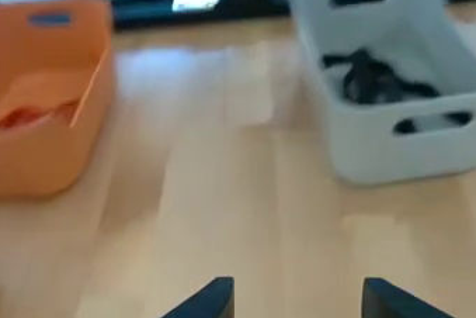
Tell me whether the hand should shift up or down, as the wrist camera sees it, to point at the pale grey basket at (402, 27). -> up
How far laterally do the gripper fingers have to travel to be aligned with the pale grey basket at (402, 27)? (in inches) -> 5.0 to the right
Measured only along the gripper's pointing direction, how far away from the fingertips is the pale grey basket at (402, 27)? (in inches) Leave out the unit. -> 15.3
